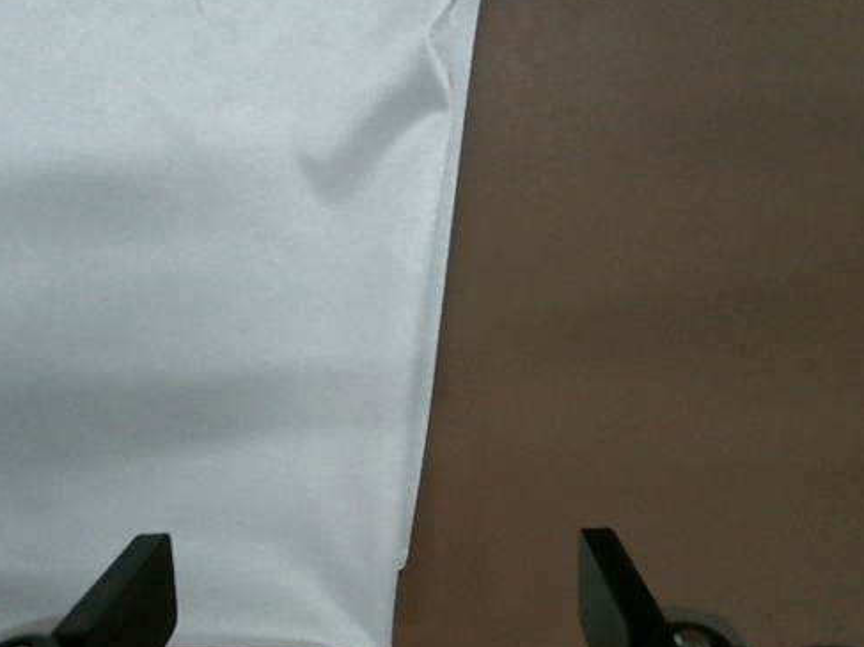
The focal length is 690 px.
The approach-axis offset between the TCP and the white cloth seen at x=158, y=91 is 122 millimetres.
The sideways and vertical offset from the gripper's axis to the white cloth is 93 millimetres to the left and 125 millimetres up.
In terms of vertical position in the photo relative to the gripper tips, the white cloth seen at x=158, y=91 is further up.
